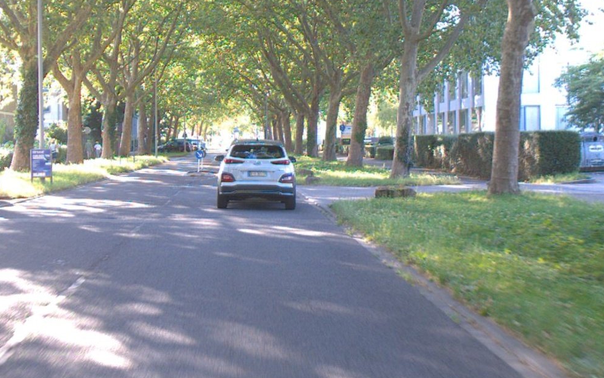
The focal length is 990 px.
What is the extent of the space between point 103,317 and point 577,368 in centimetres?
401

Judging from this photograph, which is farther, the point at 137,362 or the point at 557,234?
the point at 557,234

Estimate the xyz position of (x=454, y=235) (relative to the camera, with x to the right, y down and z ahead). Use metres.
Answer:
(2.18, 0.63, 14.34)

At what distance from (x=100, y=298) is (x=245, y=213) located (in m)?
11.7

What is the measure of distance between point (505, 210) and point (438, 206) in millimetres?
2007

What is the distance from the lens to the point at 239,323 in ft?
27.6

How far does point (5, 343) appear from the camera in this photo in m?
7.47

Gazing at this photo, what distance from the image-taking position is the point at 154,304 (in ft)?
30.3

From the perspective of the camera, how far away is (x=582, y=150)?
41.2 metres

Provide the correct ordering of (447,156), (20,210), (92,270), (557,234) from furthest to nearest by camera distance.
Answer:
(447,156), (20,210), (557,234), (92,270)

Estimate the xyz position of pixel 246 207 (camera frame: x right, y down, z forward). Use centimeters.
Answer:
(-133, 41, 2345)

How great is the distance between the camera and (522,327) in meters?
8.20

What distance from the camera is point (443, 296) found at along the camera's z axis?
10.3 meters

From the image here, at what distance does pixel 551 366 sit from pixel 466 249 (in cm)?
616

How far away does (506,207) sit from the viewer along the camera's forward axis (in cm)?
2087

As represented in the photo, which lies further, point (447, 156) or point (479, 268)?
point (447, 156)

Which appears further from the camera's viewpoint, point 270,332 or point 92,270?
point 92,270

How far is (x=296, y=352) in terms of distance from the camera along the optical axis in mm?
7340

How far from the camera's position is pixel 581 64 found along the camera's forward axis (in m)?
77.5

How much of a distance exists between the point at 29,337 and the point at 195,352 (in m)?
1.44

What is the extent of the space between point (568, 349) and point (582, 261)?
453 cm

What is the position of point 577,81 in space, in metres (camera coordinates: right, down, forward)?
(20.49, -7.64, 74.26)

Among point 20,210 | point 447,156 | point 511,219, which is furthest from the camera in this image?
point 447,156
